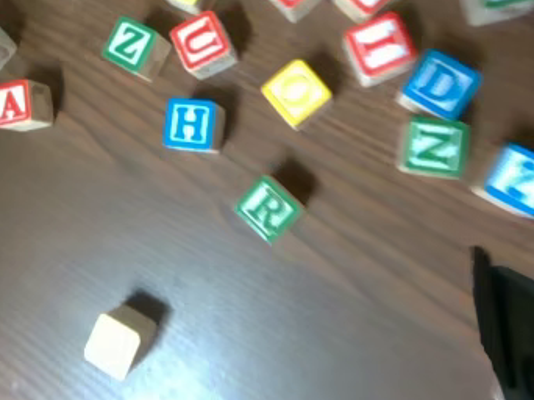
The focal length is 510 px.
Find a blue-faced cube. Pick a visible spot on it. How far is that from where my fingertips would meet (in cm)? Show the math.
Where the fingertips would meet: at (202, 325), depth ≈ 9.5 cm
Blue-faced cube: at (444, 85), depth ≈ 27.6 cm
Ahead = object depth - fingertip depth = 27.6 - 9.5 = 18.1 cm
Right of the fingertips ≈ 13.2 cm
Down from the fingertips ≈ -6.5 cm
Straight-line distance = sqrt(ahead^2 + right^2 + down^2) = sqrt(18.1^2 + 13.2^2 + (-6.5)^2) = 23.3 cm
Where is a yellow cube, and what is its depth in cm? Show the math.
Pixel: (297, 94)
Edges: (280, 72), (314, 113)
Size in pixels = sqrt((314 - 280)^2 + (113 - 72)^2) = 53 px
Actual size ≈ 3.1 cm
Distance from the camera = focal length * actual size / size in pixels = 510 * 3.1 / 53 = 29.8 cm
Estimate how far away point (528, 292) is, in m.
0.08
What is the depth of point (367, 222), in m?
0.31
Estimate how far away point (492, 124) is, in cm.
29.5
